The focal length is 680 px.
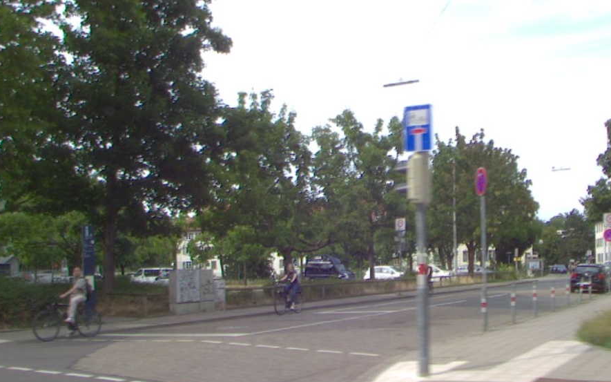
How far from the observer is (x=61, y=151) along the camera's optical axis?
2209 centimetres

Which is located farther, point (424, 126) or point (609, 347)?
point (609, 347)

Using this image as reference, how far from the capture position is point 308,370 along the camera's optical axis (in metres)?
10.2

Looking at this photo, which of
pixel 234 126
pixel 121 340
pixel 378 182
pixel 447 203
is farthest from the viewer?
pixel 447 203

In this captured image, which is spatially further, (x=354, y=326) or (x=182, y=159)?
(x=182, y=159)

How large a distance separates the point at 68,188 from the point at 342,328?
12908 mm

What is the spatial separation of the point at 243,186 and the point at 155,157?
16.9 ft

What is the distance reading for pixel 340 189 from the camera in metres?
39.1

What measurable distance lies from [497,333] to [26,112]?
1405 cm

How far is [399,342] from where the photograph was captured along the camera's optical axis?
45.6 feet

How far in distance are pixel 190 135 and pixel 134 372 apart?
562 inches

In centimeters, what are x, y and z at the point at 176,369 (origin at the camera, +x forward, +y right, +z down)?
(1036, -198, 264)

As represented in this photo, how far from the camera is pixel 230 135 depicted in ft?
84.2

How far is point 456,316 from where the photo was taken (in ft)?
66.5

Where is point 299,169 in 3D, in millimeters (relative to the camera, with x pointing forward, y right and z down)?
(34205, -250, -1002)

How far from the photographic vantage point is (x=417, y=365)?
34.4ft

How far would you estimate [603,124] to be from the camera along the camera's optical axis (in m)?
79.0

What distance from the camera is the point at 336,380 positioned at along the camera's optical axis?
31.0ft

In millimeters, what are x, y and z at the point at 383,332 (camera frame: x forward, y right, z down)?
(15733, 1849, 3215)

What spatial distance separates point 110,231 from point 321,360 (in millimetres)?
15918

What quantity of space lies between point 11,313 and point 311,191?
1778 cm

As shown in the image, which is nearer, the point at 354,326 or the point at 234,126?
the point at 354,326

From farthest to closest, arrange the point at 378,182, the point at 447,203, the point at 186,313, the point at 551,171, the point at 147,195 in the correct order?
the point at 447,203 → the point at 551,171 → the point at 378,182 → the point at 147,195 → the point at 186,313
